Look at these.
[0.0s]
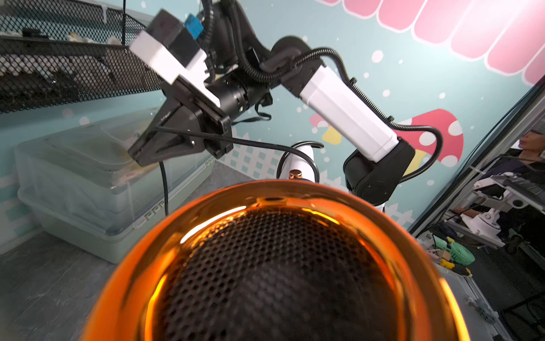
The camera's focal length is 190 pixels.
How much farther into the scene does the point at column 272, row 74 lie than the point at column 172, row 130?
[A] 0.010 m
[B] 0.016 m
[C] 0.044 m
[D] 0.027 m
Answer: [C]
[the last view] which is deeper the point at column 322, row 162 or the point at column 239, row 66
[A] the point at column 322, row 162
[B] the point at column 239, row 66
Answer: [A]
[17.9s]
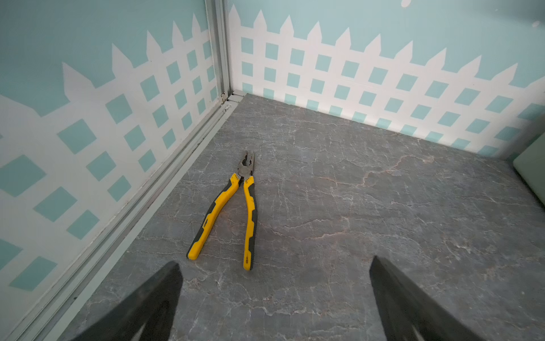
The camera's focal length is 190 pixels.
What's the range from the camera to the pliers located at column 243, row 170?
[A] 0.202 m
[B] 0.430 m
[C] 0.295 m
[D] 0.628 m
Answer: [C]
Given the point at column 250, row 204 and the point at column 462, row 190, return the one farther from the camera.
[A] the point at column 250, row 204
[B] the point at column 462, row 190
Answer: [B]
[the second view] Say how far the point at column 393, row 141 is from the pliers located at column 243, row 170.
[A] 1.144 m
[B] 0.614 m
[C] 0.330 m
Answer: [C]
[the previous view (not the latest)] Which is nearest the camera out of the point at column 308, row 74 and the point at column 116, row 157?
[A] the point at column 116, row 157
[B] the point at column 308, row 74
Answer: [B]
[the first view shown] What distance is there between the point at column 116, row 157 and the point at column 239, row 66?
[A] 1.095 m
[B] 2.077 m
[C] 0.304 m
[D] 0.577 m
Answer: [C]
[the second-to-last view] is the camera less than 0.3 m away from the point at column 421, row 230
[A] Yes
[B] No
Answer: [B]
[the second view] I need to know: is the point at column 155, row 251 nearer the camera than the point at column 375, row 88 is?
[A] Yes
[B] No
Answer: [A]
